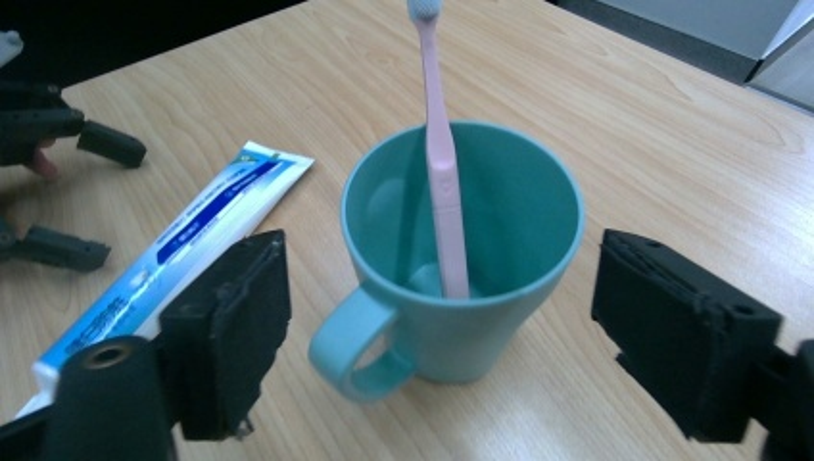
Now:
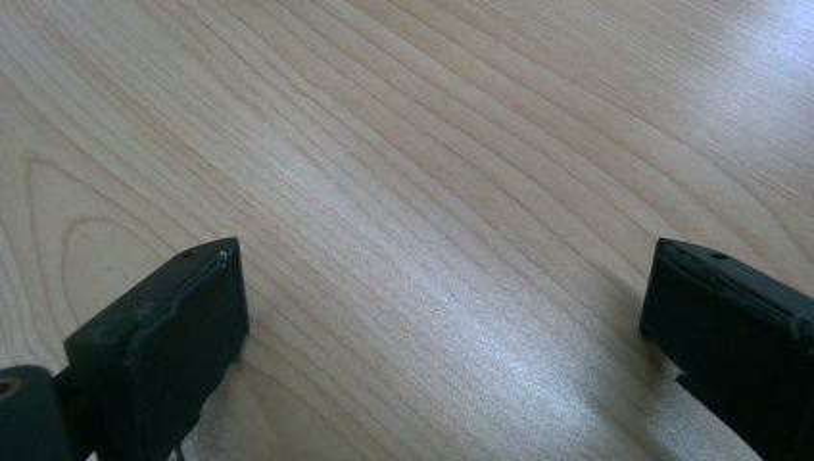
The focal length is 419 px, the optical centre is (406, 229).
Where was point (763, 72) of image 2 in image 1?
out of view
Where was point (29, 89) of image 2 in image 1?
out of view
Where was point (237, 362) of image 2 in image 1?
on the gripper
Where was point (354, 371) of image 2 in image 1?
out of view
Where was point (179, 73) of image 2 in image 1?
out of view
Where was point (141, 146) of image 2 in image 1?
out of view
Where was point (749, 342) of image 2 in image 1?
on the gripper
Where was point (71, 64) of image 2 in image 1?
out of view
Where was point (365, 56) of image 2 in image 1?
out of view
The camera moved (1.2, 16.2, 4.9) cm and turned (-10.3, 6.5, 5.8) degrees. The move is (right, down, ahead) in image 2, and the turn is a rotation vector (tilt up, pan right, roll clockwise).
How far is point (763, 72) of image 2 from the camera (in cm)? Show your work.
In image 1: out of view, so can't triangulate
Estimated depth ≈ 13.4 cm
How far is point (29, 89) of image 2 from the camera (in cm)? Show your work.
In image 1: out of view, so can't triangulate
Estimated depth ≈ 13.3 cm
